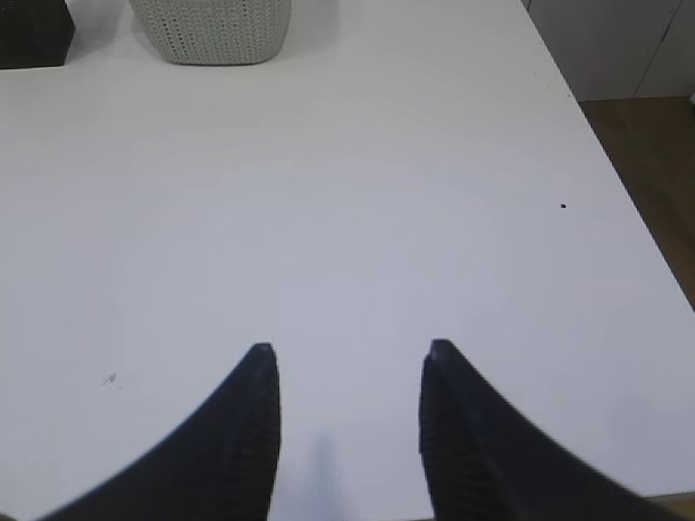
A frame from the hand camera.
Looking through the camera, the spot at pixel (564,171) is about 18 in away.
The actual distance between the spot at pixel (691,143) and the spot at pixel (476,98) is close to 50 in.
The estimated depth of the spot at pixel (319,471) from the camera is 13 in.
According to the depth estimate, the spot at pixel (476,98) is 21 in from the camera.
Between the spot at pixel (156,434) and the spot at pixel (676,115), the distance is 67 in.
